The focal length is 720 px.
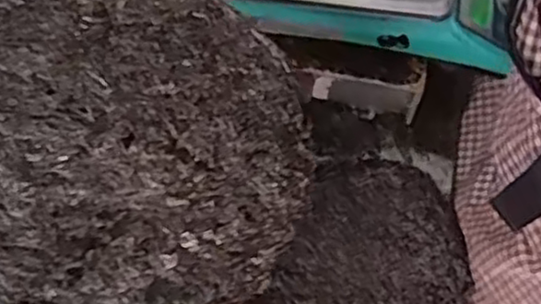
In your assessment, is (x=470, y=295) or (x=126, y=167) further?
(x=470, y=295)

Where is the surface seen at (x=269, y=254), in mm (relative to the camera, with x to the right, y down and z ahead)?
(-1, 56, 391)

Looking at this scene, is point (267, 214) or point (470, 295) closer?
point (267, 214)

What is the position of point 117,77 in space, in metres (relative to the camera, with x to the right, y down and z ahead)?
(-0.083, -0.040, 0.385)

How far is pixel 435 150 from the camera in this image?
0.754 metres

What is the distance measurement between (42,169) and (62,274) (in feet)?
0.177

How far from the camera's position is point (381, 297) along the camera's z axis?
26.35 inches

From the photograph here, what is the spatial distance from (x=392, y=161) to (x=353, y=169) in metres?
0.041

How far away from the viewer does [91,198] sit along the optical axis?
1.205 feet

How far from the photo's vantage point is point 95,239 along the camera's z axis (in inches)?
14.29

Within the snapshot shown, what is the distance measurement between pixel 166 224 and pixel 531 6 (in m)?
0.286

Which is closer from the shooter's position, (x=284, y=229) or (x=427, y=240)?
(x=284, y=229)

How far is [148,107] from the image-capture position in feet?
1.272

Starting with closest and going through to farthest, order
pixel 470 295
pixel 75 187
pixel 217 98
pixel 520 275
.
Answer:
pixel 75 187 → pixel 217 98 → pixel 520 275 → pixel 470 295

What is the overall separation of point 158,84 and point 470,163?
42.7cm

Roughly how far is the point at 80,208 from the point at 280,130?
0.120 meters

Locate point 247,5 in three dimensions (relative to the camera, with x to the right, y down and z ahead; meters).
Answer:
(-0.019, -0.122, 0.594)

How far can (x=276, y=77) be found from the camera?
1.377 feet

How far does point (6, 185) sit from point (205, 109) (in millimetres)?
112

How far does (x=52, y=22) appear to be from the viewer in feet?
1.246

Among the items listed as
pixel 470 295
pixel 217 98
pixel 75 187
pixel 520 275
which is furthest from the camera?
pixel 470 295

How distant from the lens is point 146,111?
0.387 metres

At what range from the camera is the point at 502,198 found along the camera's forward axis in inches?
22.09
